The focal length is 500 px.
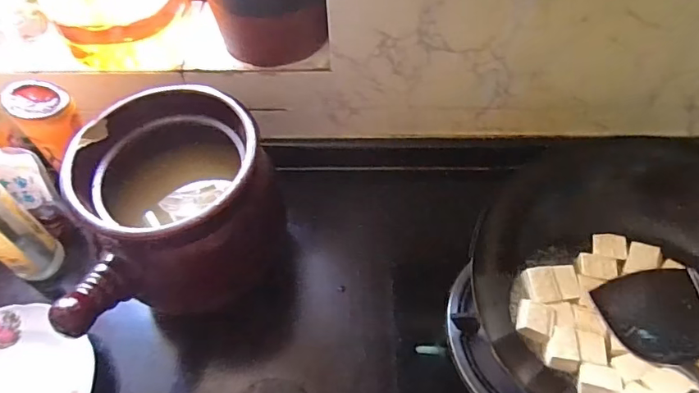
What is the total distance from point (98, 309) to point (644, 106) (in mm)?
699

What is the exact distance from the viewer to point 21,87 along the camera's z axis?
537 mm

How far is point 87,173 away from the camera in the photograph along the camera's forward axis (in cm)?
50.9

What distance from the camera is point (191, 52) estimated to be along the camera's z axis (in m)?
0.63

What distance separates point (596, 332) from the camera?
533 mm

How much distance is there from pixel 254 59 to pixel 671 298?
0.54 meters

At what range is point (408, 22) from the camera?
554mm

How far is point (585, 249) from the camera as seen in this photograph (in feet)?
1.92

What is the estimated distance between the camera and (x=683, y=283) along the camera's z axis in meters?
0.54

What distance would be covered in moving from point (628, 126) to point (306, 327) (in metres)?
0.52

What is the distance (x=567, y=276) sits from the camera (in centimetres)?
56.8

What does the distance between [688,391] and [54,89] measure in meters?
0.70

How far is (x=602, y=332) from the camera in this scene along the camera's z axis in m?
0.53

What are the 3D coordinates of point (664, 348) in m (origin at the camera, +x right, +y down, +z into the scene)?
(0.310, 0.148, 0.505)

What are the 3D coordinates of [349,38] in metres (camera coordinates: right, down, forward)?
(-0.001, -0.185, 0.571)

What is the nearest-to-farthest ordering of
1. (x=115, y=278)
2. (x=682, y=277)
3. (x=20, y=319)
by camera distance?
(x=115, y=278)
(x=682, y=277)
(x=20, y=319)

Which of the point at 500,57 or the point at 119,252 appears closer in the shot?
the point at 119,252

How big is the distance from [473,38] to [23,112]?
50.1 cm

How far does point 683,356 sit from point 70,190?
0.61m

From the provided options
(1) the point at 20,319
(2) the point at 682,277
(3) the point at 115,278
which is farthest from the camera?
(1) the point at 20,319

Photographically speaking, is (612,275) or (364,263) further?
(364,263)

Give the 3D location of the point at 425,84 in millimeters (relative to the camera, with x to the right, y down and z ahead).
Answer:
(97, -144, 634)

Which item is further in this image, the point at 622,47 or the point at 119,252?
the point at 622,47
